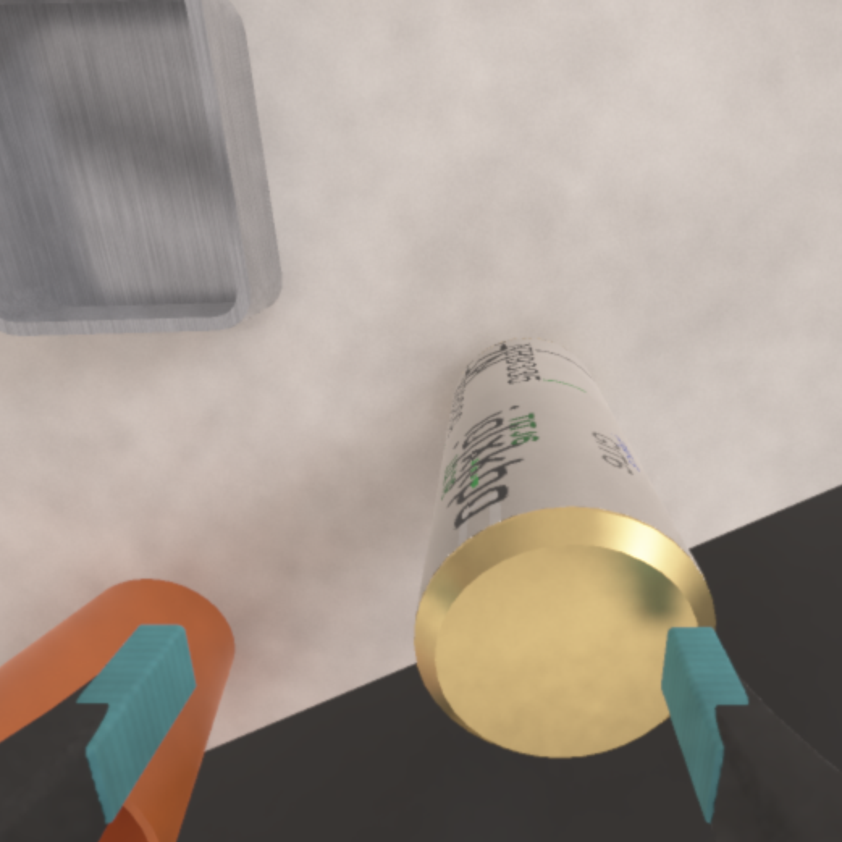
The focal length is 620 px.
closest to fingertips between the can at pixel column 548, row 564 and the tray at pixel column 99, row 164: The can.
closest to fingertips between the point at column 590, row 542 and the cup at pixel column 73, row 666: The point at column 590, row 542.
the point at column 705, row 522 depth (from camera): 250 mm.
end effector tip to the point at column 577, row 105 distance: 173 mm.
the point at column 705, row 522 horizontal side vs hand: Right.
